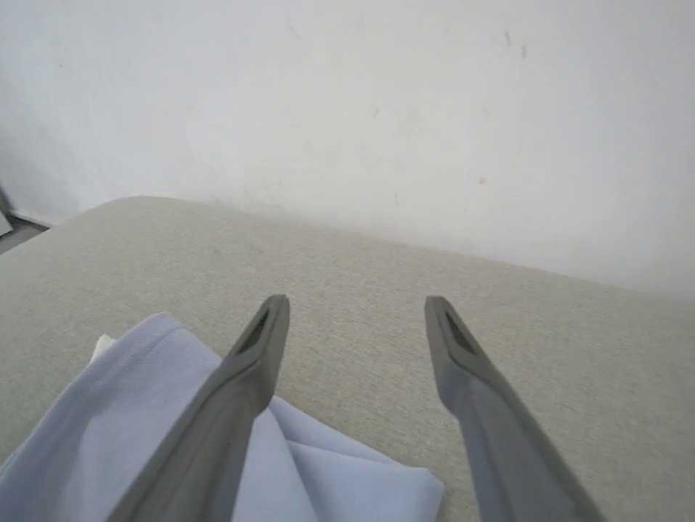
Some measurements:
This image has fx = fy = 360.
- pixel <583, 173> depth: 41 cm
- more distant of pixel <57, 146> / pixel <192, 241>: pixel <57, 146>
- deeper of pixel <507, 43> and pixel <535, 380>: pixel <507, 43>
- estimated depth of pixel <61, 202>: 130 cm
